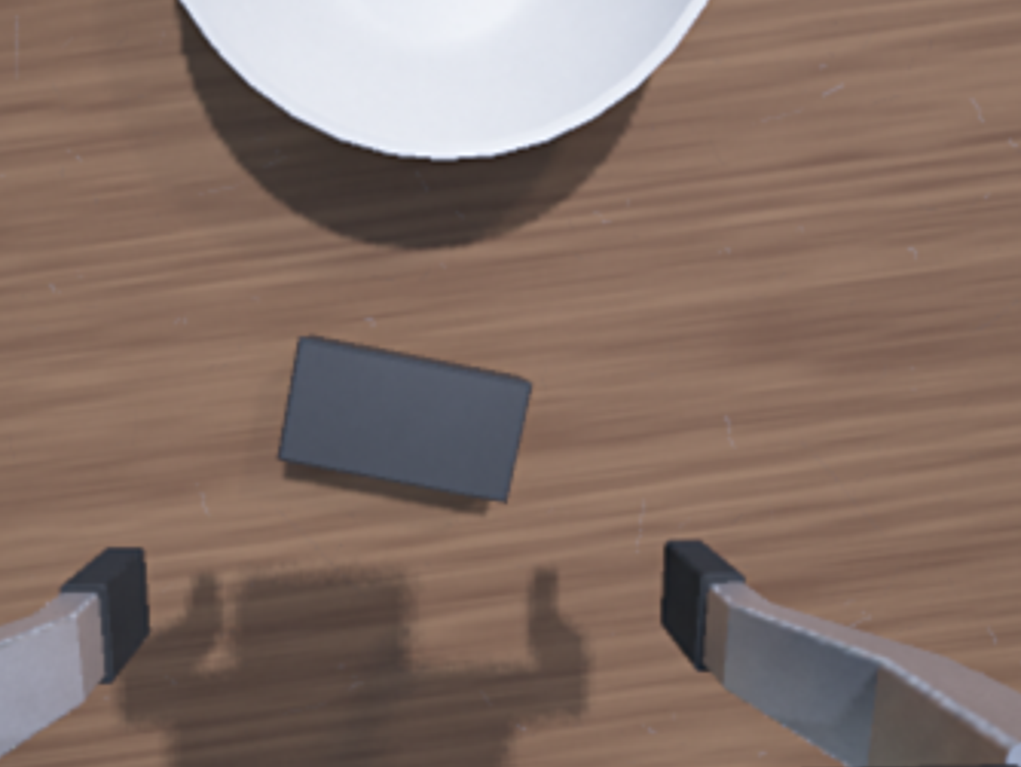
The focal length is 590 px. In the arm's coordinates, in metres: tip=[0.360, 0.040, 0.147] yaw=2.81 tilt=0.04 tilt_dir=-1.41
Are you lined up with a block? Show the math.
Block: at (405, 417)
Where the gripper would land: (412, 479)
Offset right in the picture ~ -0.001 m
Offset up in the picture ~ 0.025 m
Picture right, in the arm's axes = (cos(yaw), sin(yaw)) = (cos(2.81), sin(2.81)) = (-0.946, 0.326)
Picture up, in the arm's axes = (-sin(yaw), cos(yaw)) = (-0.326, -0.946)
Move = offset right * picture right + offset up * picture up = -0.001 * (-0.946, 0.326) + 0.025 * (-0.326, -0.946) = (-0.007, -0.024) m
Target = tip + move = (0.360, 0.040) + (-0.007, -0.024) = (0.353, 0.016) m
Distance to move = sqrt((-0.007)**2 + (-0.024)**2) = 0.025 m
Lined up (within 0.02 m)? 0.025 >= 0.02, so no
